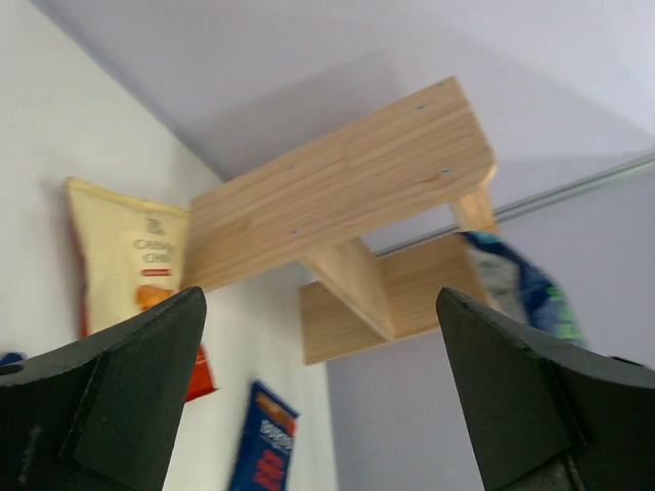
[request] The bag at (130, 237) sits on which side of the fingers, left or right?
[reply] left
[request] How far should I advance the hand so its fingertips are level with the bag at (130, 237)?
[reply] approx. 9.3 in
